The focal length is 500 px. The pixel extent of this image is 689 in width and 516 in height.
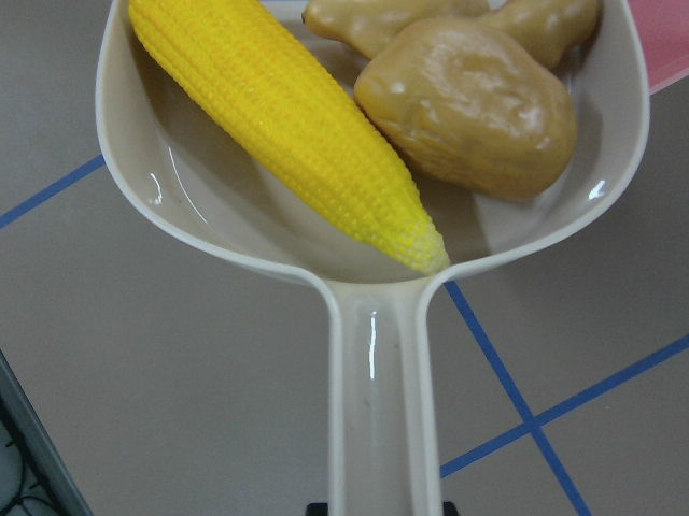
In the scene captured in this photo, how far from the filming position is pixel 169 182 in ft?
0.674

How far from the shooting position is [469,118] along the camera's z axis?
18.1 cm

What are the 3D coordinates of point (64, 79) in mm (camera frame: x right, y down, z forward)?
(-257, -167, 457)

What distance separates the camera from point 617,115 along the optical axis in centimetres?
19.4

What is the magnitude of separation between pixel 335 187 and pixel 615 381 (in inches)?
14.00

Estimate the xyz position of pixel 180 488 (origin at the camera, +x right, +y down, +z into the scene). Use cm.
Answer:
(-15.0, 20.8, 45.7)

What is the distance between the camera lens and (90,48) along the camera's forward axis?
0.454m

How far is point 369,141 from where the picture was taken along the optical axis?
7.45 inches

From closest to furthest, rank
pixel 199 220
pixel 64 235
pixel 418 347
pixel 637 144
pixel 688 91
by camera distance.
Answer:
1. pixel 418 347
2. pixel 637 144
3. pixel 199 220
4. pixel 688 91
5. pixel 64 235

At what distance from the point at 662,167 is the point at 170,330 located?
0.449 m

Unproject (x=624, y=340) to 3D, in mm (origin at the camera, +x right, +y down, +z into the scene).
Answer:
(236, 67, 422)

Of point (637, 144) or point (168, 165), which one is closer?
point (637, 144)

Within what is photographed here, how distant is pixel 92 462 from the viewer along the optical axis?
18.21 inches

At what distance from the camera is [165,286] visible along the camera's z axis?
1.496 feet

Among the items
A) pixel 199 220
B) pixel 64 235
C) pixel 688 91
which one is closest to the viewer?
pixel 199 220

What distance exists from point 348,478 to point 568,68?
0.633ft

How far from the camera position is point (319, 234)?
0.206m

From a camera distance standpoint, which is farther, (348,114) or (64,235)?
(64,235)

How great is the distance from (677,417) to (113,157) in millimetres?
474

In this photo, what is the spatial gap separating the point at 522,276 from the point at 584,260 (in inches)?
2.06

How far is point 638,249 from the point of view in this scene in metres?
0.419

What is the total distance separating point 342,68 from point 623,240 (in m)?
0.312

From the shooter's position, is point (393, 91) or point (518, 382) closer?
point (393, 91)
